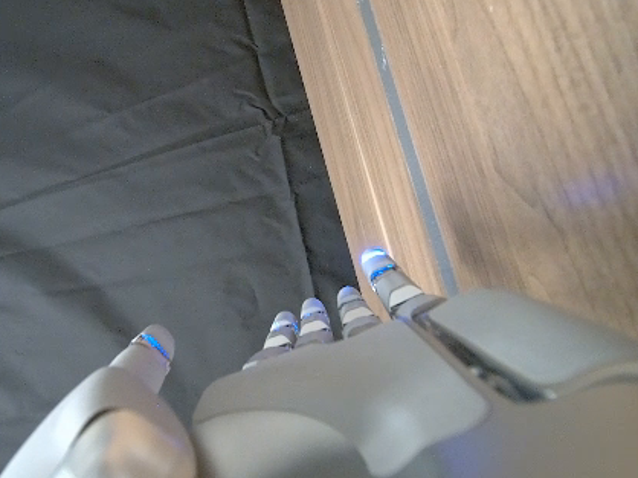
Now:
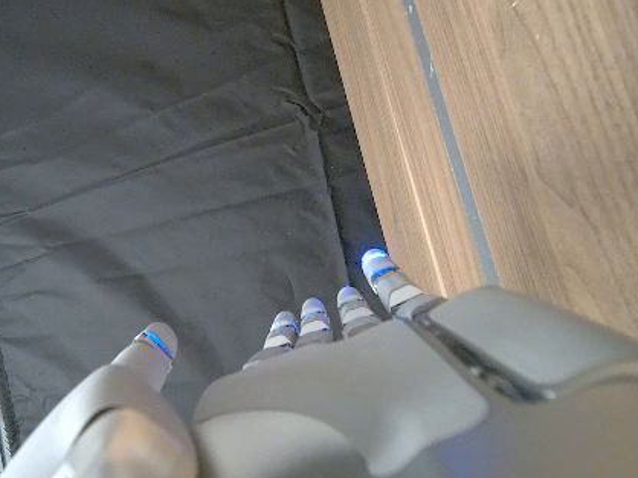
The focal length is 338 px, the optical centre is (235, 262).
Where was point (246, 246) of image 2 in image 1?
[208, 255]
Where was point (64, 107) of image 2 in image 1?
[12, 106]
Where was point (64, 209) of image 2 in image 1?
[11, 216]
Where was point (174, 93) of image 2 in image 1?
[131, 94]
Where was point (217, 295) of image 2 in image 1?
[178, 307]
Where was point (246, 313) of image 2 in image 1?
[208, 326]
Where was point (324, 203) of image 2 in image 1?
[288, 210]
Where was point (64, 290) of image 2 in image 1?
[11, 305]
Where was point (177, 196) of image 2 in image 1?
[135, 202]
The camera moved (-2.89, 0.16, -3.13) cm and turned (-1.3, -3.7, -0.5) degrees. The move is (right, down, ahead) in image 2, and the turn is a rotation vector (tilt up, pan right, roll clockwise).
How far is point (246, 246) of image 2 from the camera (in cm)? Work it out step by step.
Match in image 1: (208, 255)
Lens distortion: small
Without the rotation = (208, 255) rotated by (1.3, 3.7, 0.5) degrees = (230, 247)
Parallax in x = 230 - 246 = -16 px
Pixels from centre = 230 - 235 = -5 px
Depth = (focal length · move right - pixels from centre · move ahead) / parallax = (338 · (-2.89) - (-5) · (-3.13)) / (-16) = (-976.82 - 15.65) / (-16) = -992.47 / (-16) = 62.0 cm
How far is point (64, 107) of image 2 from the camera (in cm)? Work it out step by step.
Match in image 1: (12, 106)
Lens distortion: small, but non-square pixels can throw off triangulation
Depth ≈ 68.8 cm
